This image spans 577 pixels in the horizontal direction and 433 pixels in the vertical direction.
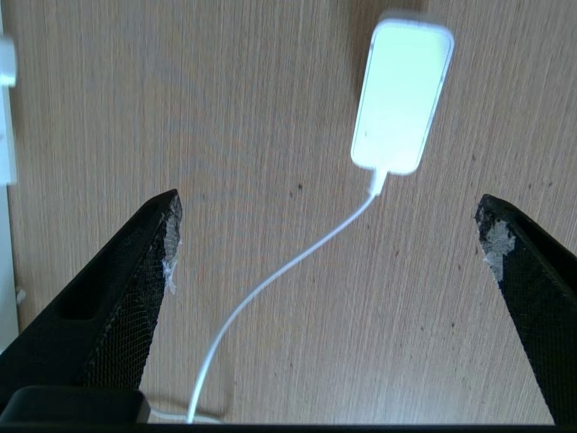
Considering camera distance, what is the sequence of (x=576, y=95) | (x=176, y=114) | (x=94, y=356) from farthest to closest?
(x=176, y=114)
(x=576, y=95)
(x=94, y=356)

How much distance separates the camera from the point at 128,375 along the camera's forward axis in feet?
0.290

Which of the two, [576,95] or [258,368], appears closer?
[576,95]

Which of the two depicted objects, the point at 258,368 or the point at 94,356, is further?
the point at 258,368

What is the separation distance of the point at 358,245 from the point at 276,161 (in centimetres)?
6.4

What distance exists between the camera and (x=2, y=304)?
253 millimetres

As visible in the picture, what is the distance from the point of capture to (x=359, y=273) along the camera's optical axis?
0.217 metres

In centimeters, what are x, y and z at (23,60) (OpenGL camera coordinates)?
(-15.0, 8.8, -22.3)

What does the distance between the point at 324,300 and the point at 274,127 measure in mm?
101

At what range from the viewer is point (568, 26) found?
0.171 meters

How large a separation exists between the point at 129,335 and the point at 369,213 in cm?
14.6

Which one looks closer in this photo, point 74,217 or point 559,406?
point 559,406

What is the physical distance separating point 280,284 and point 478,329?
4.48 inches

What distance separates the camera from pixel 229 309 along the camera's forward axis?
23.7cm

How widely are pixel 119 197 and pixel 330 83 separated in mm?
138

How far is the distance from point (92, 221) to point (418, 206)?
192 mm

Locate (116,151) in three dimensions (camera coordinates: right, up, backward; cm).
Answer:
(-9.9, 3.8, -22.6)

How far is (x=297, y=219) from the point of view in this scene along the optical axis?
0.216 m

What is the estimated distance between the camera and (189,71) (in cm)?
20.8

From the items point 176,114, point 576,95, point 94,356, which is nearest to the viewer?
point 94,356

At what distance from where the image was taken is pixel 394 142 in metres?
0.154

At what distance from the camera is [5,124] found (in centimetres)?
20.9

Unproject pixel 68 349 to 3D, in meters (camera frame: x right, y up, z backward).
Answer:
(-0.041, -0.025, -0.072)
